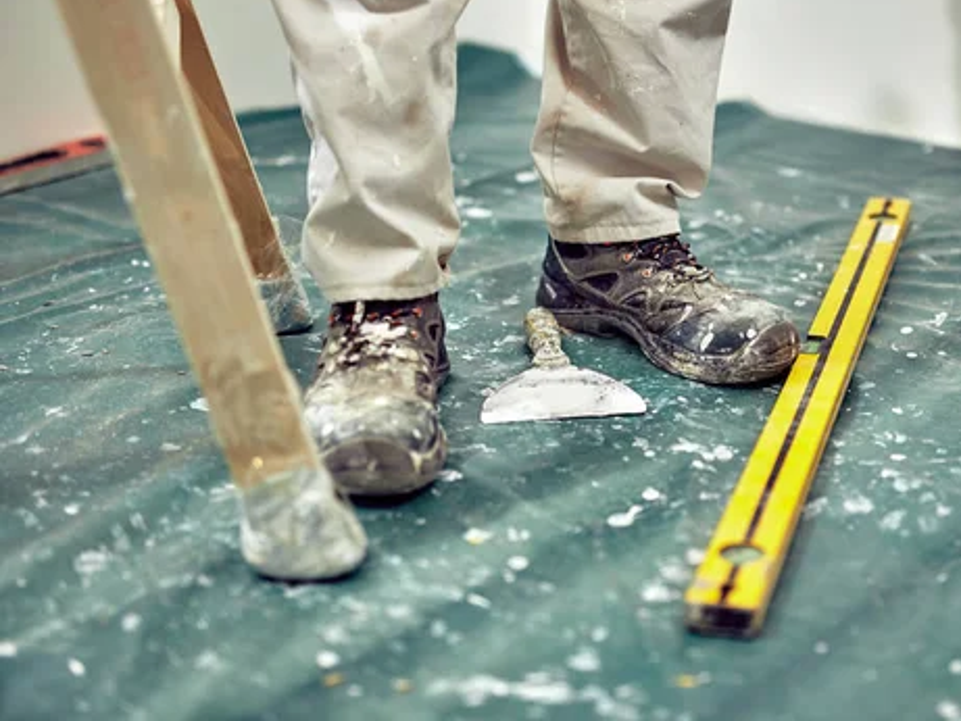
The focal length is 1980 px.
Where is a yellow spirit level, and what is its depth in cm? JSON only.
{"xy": [795, 436], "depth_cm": 183.2}
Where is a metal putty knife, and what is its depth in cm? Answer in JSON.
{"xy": [557, 384], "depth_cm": 195.3}
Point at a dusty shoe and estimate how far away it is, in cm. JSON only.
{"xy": [668, 309], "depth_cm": 203.4}
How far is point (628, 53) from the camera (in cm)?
200.5
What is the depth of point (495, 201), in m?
2.605
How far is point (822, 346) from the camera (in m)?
2.035
